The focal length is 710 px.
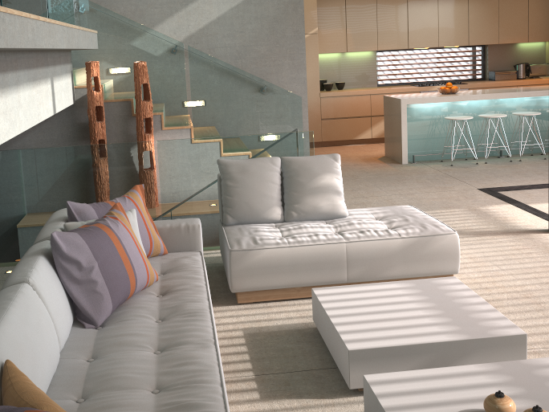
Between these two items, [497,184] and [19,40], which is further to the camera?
[497,184]

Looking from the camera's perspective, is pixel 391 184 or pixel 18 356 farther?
pixel 391 184

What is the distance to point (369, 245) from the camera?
4.85m

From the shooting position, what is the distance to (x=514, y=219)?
674 cm

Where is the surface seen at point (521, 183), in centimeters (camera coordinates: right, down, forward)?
(282, -27, 829)

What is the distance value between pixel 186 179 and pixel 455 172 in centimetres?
438

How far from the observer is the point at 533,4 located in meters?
11.9

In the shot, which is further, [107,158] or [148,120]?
[148,120]

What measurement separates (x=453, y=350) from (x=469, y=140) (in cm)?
651

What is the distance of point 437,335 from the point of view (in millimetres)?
3653

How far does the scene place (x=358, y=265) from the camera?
4.86m

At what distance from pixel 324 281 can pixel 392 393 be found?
1.79 metres

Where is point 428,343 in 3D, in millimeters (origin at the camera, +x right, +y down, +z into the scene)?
(744, 661, 3569)

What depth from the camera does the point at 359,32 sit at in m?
11.6

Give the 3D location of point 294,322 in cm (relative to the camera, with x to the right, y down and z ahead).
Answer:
(12, 72, 453)

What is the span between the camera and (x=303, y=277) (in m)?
4.83

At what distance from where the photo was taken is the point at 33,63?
17.7 ft

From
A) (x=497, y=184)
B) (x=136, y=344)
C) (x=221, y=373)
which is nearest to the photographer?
(x=221, y=373)

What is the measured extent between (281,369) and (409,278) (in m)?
1.44

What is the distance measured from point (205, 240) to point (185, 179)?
559 mm

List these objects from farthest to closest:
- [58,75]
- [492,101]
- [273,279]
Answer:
[492,101], [58,75], [273,279]

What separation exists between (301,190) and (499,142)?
17.7 feet

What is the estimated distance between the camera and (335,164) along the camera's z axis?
546 centimetres
